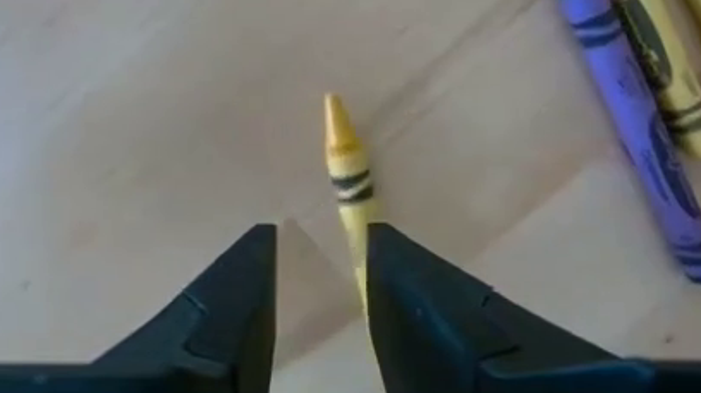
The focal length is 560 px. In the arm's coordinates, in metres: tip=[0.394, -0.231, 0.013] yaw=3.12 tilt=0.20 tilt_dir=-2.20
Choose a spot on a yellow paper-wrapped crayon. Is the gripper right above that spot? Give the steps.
Yellow paper-wrapped crayon: at (347, 162)
Spot straight below the gripper: (311, 229)
Offset right in the picture ≈ 0.007 m
Offset up in the picture ≈ 0.016 m
Picture right, in the arm's axes = (cos(yaw), sin(yaw)) = (cos(3.12), sin(3.12)) = (-1.000, 0.022)
Picture up, in the arm's axes = (-sin(yaw), cos(yaw)) = (-0.022, -1.000)
Move = offset right × picture right + offset up × picture up = 0.007 × (-1.000, 0.022) + 0.016 × (-0.022, -1.000) = (-0.007, -0.016) m
Goal = tip + move = (0.394, -0.231) + (-0.007, -0.016) = (0.387, -0.247) m
Distance to move = √((-0.007)² + (-0.016)²) = 0.017 m
Lined up (within 0.02 m)? 0.017 < 0.02, so yes
